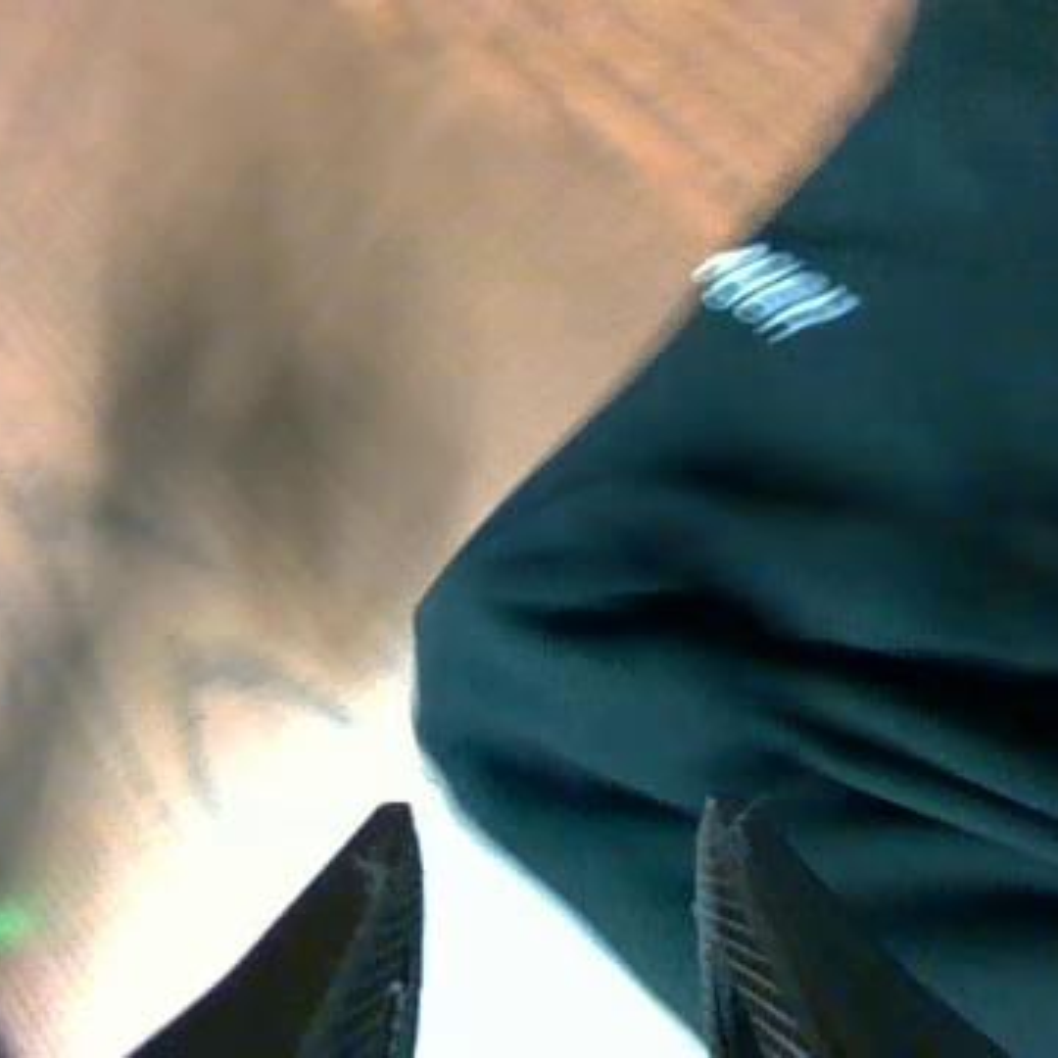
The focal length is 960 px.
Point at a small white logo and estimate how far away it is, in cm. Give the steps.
Pixel: (783, 298)
Opposite edges: (755, 327), (793, 257)
Size in pixels = sqrt((793 - 755)^2 + (327 - 257)^2) = 80 px
Physical size ≈ 2.2 cm
Distance from the camera = focal length * physical size / size in pixels = 960 * 2.2 / 80 = 26.4 cm
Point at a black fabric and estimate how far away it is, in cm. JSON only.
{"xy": [991, 574], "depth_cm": 21.7}
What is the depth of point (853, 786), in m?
0.220
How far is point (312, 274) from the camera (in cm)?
32.5
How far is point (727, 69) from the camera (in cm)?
27.9
